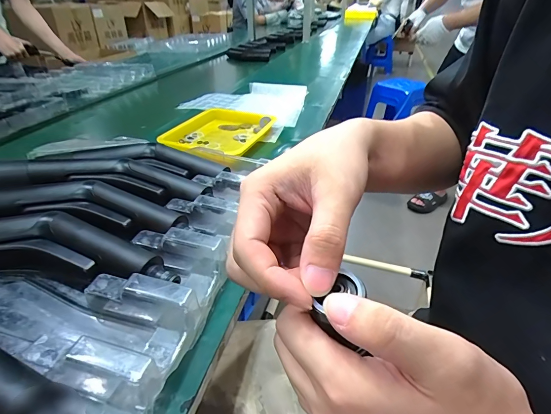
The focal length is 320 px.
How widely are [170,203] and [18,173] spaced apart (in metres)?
0.142

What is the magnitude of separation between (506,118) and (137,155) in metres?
0.356

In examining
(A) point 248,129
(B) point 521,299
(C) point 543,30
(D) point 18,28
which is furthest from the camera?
(D) point 18,28

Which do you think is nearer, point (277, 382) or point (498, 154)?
point (498, 154)

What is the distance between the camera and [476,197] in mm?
237

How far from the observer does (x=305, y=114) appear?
0.831 meters

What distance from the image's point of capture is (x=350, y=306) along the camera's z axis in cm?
14.3

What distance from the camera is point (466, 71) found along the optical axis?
0.950 feet

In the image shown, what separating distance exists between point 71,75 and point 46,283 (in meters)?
1.003

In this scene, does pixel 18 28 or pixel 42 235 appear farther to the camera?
pixel 18 28

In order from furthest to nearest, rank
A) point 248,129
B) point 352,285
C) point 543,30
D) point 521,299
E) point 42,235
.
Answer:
point 248,129 > point 42,235 > point 521,299 > point 543,30 > point 352,285

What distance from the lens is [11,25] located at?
1.323 meters

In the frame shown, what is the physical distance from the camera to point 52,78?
3.106 feet

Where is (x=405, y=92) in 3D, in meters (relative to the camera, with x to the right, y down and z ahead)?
(0.839, -0.736, 2.092)

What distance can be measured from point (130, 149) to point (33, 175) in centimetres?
10.3

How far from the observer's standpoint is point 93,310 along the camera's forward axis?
230 millimetres

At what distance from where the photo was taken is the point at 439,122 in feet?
1.078

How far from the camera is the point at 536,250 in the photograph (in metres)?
0.220

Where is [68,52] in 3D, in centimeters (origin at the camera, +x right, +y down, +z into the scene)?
(-85.7, -64.1, 134.4)

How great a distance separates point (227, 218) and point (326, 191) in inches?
6.41

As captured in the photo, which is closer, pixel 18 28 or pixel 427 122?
pixel 427 122

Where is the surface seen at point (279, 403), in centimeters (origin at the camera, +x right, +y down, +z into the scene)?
(0.4, 20.1, 33.3)

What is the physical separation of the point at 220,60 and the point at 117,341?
158.9 centimetres
